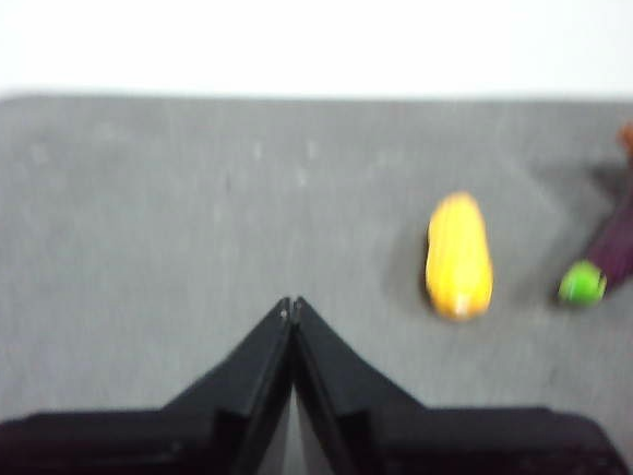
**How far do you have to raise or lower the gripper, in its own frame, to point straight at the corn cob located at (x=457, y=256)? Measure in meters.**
For the arm to point straight at the corn cob located at (x=457, y=256), its up/down shift in the end effector's frame is 0.076 meters down.

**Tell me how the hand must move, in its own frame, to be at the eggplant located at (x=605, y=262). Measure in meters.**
In the end effector's own frame, reaching the eggplant located at (x=605, y=262) takes a move of 0.218 meters to the right, 0.082 meters down and 0.198 meters forward.

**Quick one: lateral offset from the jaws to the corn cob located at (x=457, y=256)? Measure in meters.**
0.115 meters to the right to line up with the corn cob located at (x=457, y=256).

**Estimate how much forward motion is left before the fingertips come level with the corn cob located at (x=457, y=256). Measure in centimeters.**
19.6 centimeters more.

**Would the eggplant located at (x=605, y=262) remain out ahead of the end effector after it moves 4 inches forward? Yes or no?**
Yes

